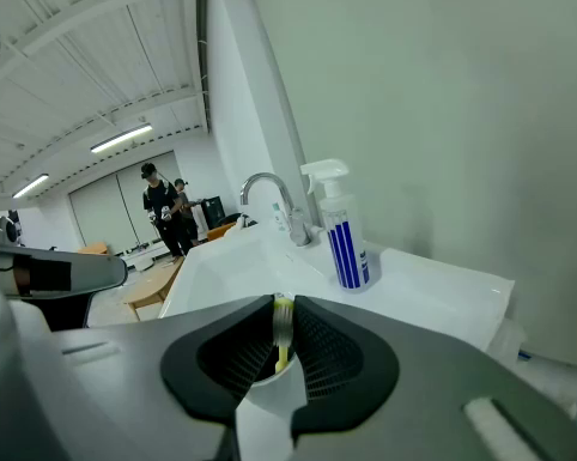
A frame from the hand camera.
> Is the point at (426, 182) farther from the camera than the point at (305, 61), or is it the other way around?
The point at (305, 61).
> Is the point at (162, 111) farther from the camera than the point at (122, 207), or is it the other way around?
The point at (122, 207).
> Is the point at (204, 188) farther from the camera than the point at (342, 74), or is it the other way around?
The point at (204, 188).
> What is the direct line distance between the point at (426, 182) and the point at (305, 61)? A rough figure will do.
24in.
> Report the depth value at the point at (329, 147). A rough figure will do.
25in.
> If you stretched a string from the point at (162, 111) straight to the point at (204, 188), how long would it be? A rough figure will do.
75in.
